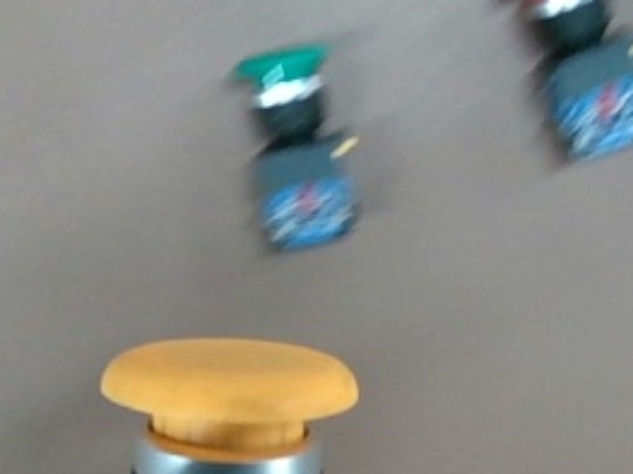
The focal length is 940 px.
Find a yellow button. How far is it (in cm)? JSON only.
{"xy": [234, 395], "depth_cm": 14.0}
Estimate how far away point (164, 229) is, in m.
0.408
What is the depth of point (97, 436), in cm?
43.2
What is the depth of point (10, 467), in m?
0.437
